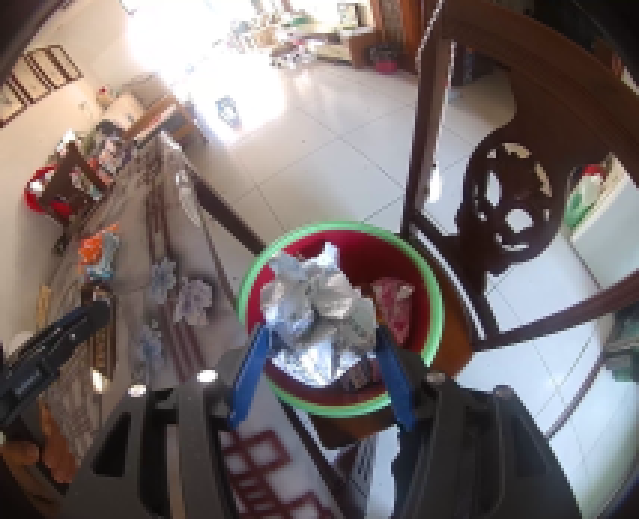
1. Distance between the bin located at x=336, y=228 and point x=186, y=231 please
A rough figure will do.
About 207 mm apart.
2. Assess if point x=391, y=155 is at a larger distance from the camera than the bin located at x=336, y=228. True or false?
True
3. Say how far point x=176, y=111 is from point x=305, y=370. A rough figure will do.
Roughly 2252 mm.
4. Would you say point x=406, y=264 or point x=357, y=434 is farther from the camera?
The farther one is point x=357, y=434.
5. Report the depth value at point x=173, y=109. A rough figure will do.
1489 mm or so.
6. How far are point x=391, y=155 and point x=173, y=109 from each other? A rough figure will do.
I get 1827 mm.
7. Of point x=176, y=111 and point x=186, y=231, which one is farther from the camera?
My answer is point x=176, y=111.
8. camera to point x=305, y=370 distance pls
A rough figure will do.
It's roughly 109 mm from the lens.
